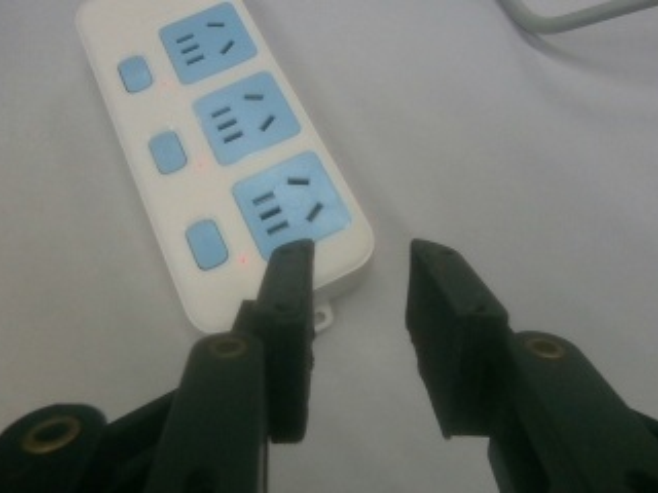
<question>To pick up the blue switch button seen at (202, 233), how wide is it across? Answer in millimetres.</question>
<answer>12 millimetres.</answer>
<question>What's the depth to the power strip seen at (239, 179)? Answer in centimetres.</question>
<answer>16.5 centimetres.</answer>
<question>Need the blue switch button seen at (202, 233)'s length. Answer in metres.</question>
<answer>0.018 metres.</answer>
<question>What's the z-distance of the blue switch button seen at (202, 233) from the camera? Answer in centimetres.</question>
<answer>15.9 centimetres.</answer>
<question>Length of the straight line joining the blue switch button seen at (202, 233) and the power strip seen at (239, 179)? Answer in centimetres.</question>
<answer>2.4 centimetres.</answer>
